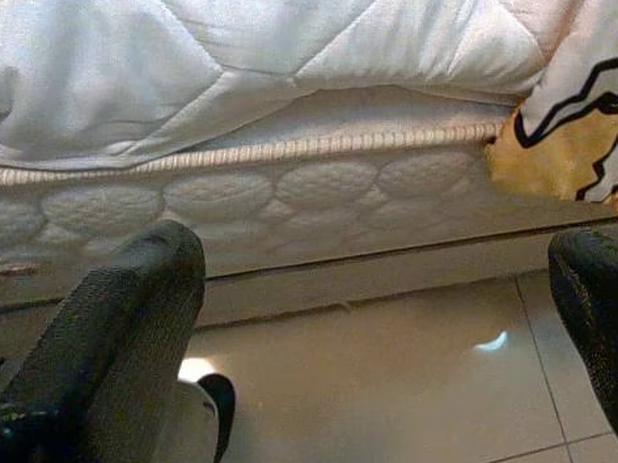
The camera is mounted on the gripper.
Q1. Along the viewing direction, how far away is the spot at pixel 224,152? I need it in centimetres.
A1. about 31.0 cm

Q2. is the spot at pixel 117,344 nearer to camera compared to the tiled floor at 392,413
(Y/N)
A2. Y

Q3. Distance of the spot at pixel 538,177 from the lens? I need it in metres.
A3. about 0.356 m

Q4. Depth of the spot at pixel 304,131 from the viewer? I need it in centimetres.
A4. about 31.2 cm

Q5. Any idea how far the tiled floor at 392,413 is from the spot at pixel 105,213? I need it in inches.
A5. about 20.9 in

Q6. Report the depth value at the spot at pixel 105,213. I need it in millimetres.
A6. about 347 mm

